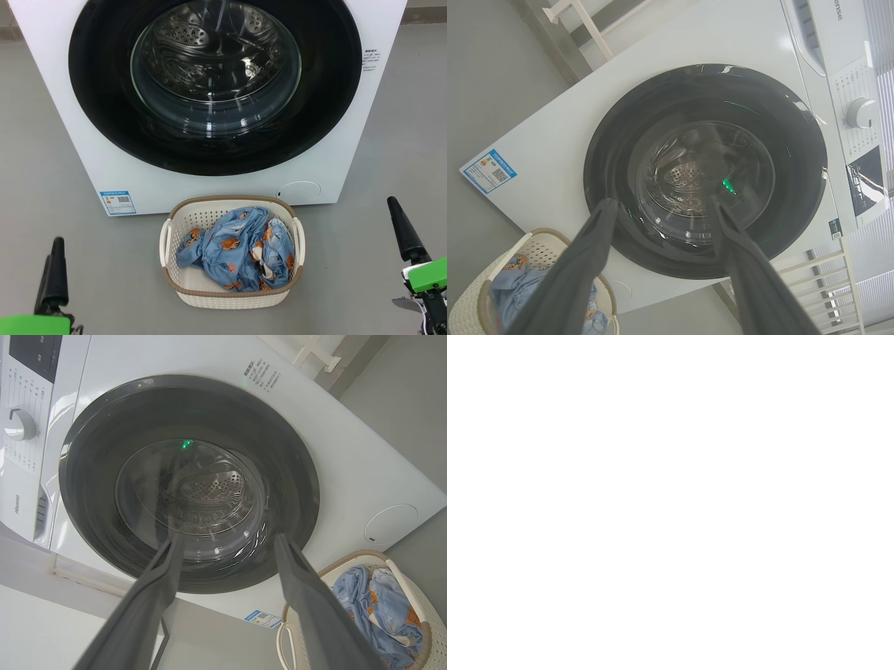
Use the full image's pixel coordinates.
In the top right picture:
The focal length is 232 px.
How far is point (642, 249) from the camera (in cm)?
51.0
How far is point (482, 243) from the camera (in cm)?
46.4
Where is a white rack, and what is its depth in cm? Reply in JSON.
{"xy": [830, 289], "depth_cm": 146.9}
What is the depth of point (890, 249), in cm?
127.0
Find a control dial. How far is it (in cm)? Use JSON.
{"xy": [861, 113], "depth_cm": 38.0}
